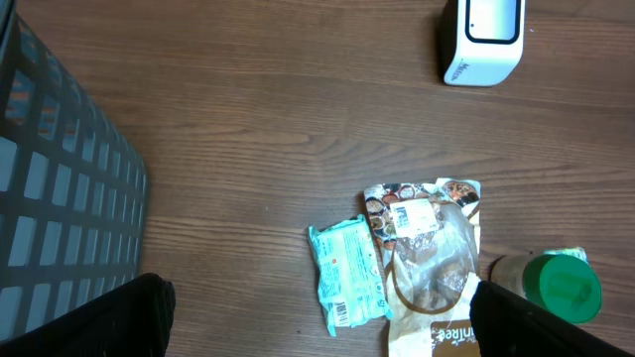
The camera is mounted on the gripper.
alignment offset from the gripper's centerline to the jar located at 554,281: 23 centimeters right, 16 centimeters down.
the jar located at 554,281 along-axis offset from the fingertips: 17 centimeters.
